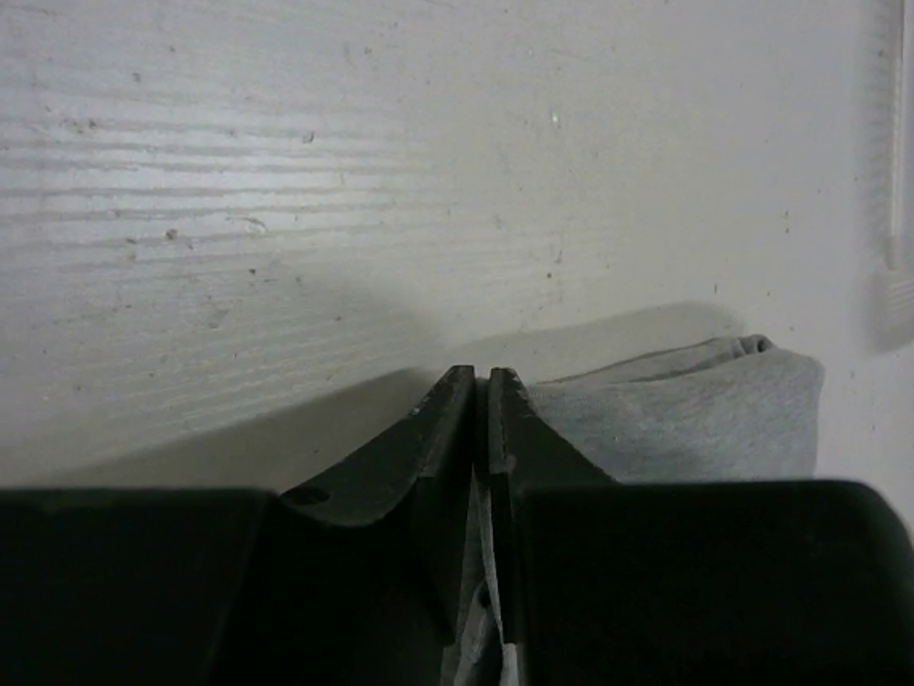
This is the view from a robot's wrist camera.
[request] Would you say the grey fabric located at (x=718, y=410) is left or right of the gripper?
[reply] Right.
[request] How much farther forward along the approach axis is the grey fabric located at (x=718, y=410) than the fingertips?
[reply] 3.2 cm.
